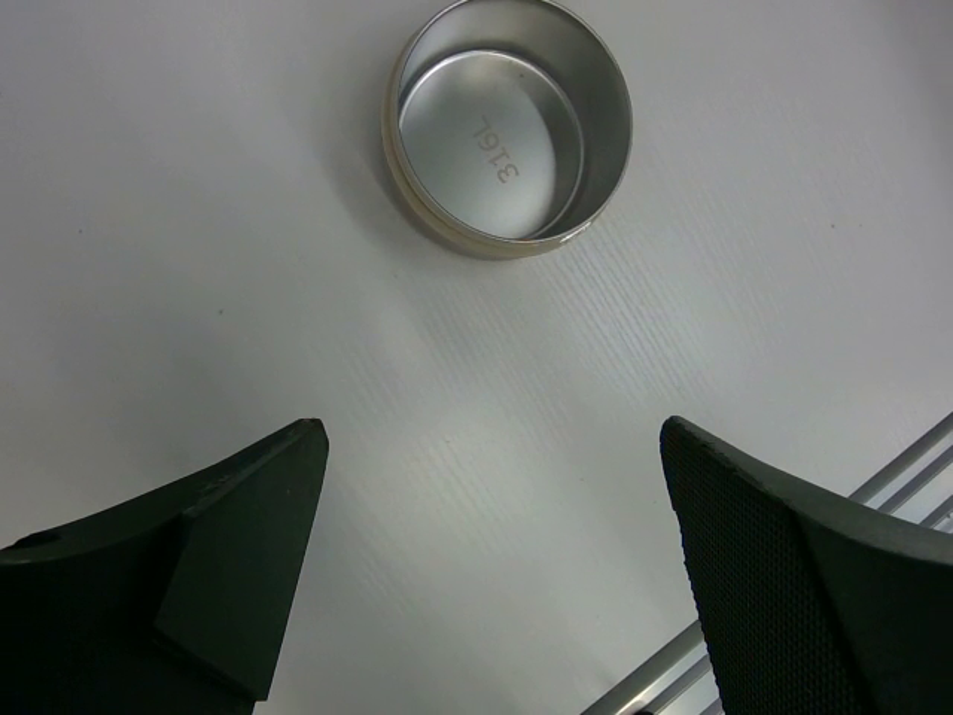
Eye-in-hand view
1. How far are the fingers' ends from the open steel lunch box tin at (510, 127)?
A. 0.207m
B. 0.407m
A.
